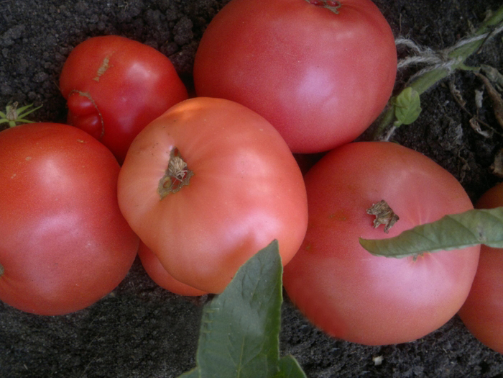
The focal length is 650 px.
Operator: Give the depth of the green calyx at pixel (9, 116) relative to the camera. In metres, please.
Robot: 0.316 m
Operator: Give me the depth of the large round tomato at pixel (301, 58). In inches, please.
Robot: 11.4 in
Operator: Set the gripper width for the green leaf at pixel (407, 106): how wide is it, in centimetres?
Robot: 1.4 cm
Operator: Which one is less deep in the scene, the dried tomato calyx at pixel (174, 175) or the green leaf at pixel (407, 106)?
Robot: The dried tomato calyx
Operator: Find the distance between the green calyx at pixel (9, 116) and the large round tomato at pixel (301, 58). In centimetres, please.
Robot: 14.3 cm
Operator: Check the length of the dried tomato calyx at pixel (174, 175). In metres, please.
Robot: 0.020 m
